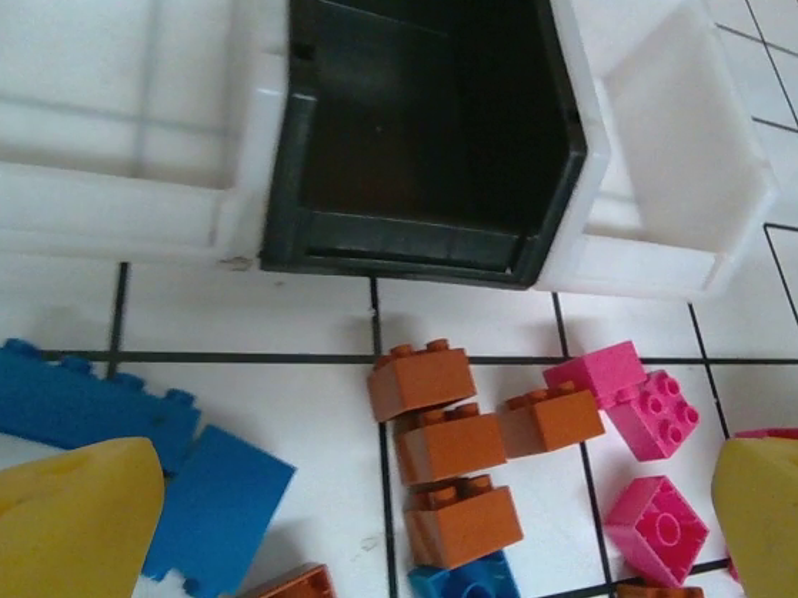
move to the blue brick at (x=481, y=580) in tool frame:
2 centimeters right / 12 centimeters down / 6 centimeters forward
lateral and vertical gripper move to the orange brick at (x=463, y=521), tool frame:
1 centimeter right, 10 centimeters down
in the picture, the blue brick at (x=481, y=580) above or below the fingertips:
below
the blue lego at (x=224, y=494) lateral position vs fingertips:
6 centimeters left
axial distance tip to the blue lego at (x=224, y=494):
5 centimeters
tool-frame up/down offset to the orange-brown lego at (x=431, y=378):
6 centimeters down
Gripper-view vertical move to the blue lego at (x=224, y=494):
down
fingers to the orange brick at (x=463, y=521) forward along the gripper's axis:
7 centimeters
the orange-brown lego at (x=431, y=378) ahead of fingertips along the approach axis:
10 centimeters
